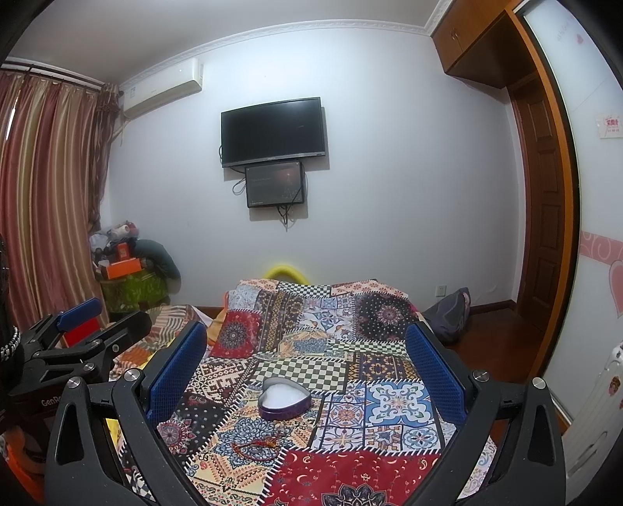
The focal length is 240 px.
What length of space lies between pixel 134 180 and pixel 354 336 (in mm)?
2135

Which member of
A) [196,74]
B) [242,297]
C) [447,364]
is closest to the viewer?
[447,364]

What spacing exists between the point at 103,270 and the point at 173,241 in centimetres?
64.7

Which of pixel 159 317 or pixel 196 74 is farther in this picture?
pixel 196 74

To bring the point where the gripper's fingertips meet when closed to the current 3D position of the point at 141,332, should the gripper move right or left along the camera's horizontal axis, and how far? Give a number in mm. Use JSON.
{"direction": "left", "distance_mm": 112}

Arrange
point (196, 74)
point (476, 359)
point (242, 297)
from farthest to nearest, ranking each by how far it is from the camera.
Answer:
point (196, 74) → point (476, 359) → point (242, 297)

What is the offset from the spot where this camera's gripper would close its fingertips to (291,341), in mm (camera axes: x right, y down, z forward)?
(-41, 229, 599)

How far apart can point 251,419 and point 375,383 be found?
0.262m

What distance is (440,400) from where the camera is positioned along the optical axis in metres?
0.071

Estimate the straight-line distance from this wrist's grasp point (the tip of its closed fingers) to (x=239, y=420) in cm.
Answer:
36.1

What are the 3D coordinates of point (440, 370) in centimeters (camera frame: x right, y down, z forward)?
(5.4, 4.4, 7.5)

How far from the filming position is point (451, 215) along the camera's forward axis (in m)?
1.515

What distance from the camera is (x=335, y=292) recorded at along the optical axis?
103.6cm

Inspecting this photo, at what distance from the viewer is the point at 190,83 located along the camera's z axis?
54.02 inches

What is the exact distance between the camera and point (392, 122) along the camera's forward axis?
1.420 meters

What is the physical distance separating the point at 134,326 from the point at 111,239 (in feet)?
6.393

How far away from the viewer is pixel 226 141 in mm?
1490

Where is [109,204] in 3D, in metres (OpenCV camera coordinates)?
(-1.921, -0.526, 1.765)

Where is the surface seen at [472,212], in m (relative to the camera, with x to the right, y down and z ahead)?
(1.290, -0.340, 1.485)

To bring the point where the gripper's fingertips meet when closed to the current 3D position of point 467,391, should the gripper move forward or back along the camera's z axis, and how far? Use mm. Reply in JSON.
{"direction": "back", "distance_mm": 71}

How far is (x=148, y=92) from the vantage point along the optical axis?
4.555 ft

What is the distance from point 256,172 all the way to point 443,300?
160.3 cm

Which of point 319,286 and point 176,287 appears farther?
point 176,287

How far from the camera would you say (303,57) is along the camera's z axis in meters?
1.360

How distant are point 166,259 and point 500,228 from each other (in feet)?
8.887

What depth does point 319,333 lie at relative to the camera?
0.743m

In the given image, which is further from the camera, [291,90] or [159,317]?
[291,90]
